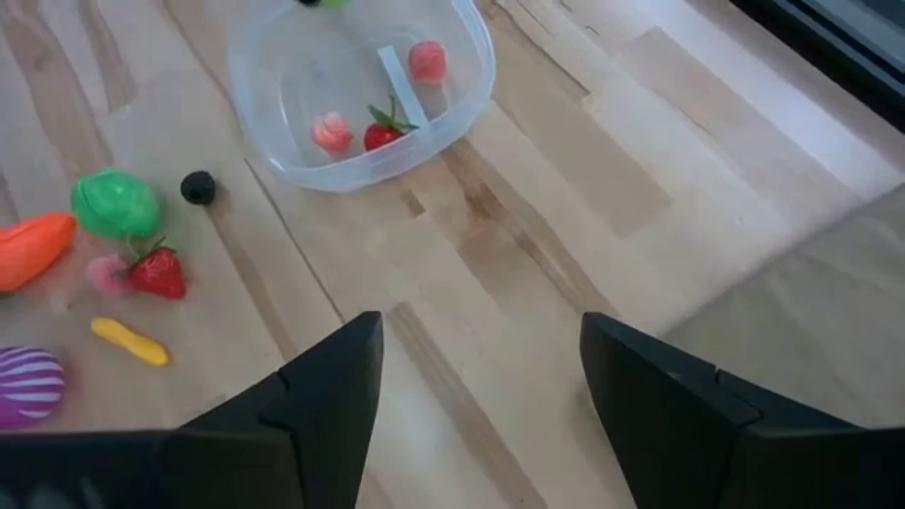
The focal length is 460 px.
Prompt: An instruction says 'move ___ from the tupperware to reach the orange carrot' in the camera's view. Which word would make it wrong, left or right?
Response: right

Prompt: Facing the camera, which way do I nudge the tupperware so it gets nearer the red strawberry at (156, 273), my left or right?
Response: right

Prompt: If the orange carrot is tapped gently on its right side as the camera sees it, so it shifts a bit, are the dark berry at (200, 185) and the orange carrot closer together or further apart afterwards?
Response: further apart

Prompt: Scanning the image from left to right, would you reach the dark berry after or before the gripper?
Response: before

Prompt: From the camera's view, is it false that the red strawberry at (156, 273) is to the left of the gripper?
Response: no

